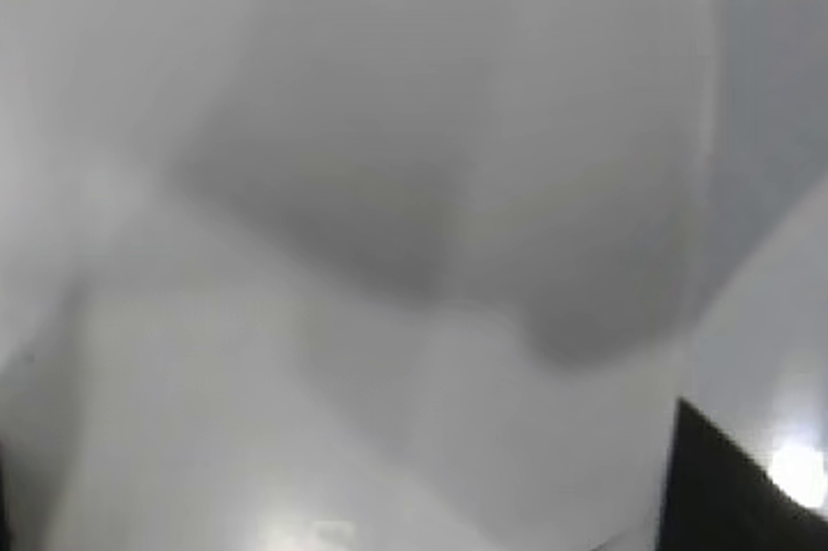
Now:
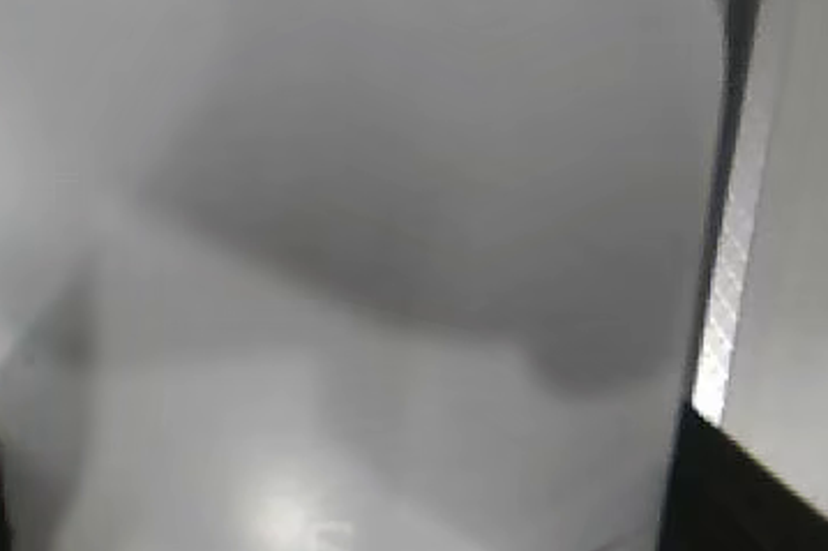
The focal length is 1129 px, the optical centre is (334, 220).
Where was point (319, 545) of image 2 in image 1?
moved
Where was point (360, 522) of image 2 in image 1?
moved
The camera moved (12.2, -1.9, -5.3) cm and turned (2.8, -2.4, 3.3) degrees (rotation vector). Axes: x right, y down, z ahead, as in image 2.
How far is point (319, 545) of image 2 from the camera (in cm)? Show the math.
Match in image 1: it moved, so can't triangulate
Estimated depth ≈ 10.1 cm
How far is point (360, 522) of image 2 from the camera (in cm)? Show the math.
Match in image 1: it moved, so can't triangulate
Estimated depth ≈ 10.0 cm
